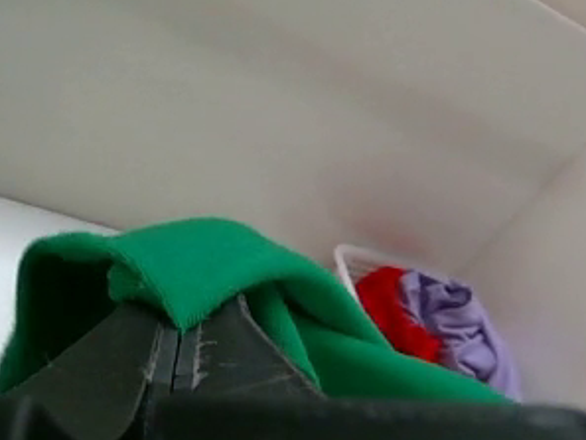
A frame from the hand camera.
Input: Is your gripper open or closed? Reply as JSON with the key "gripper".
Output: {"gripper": "closed"}
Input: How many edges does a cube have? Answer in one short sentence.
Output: A cube has twelve edges.
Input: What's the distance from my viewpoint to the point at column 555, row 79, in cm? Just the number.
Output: 104.2
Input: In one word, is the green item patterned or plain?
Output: Plain
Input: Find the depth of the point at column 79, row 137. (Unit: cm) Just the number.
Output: 94.6
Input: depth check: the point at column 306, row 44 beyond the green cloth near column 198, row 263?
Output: Yes
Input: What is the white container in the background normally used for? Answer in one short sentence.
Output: It is normally used for holding or storing things such as laundry.
